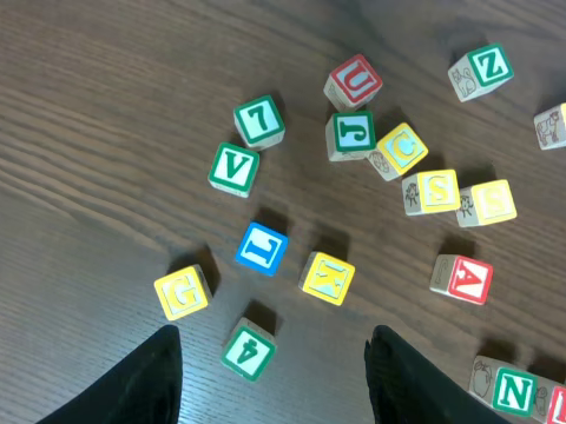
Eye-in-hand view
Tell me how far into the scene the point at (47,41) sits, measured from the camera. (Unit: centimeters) The point at (47,41) sits about 30.4cm away.
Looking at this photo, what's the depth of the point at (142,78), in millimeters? About 307mm from the camera.
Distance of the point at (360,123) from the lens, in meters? The camera is 0.286m from the point at (360,123).
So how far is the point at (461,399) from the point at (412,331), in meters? Best guess: 0.262m.
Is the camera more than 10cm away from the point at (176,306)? Yep
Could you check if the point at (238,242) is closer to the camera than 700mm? Yep
